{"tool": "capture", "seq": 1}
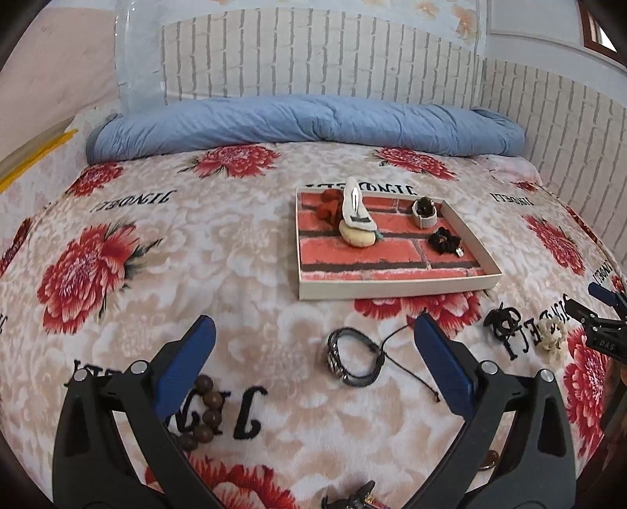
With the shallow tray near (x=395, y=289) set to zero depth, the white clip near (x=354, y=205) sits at 10 centimeters.
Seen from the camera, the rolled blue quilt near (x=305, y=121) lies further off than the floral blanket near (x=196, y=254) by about 40 centimeters.
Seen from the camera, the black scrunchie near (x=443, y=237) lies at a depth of 39 centimeters.
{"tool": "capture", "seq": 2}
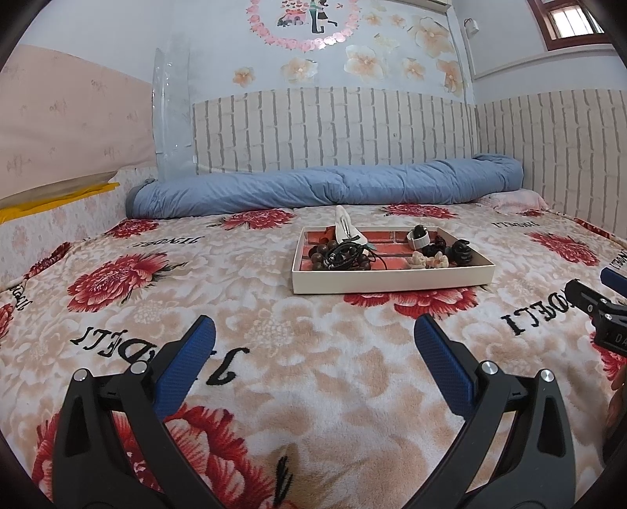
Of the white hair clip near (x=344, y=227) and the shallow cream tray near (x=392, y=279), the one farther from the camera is the white hair clip.
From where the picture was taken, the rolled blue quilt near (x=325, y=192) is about 93 centimeters away.
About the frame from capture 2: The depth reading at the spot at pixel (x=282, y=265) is 43 centimeters.
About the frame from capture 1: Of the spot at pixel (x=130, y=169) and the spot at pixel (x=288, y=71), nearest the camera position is the spot at pixel (x=130, y=169).
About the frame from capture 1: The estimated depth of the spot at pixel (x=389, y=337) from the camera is 26 centimeters.
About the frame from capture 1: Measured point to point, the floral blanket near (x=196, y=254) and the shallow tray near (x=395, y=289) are 29 centimeters apart.
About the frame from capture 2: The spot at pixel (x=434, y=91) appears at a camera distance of 115 centimeters.
